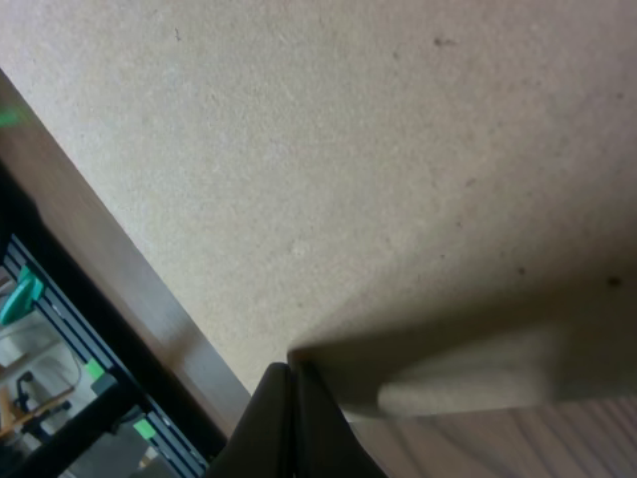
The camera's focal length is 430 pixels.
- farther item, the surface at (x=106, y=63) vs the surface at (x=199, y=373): the surface at (x=199, y=373)
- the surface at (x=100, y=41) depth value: 7.5 cm
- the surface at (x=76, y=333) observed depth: 32.7 cm
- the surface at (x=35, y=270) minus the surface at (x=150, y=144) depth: 23.1 cm
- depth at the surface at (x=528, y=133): 5.5 cm
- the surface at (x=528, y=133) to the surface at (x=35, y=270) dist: 35.5 cm
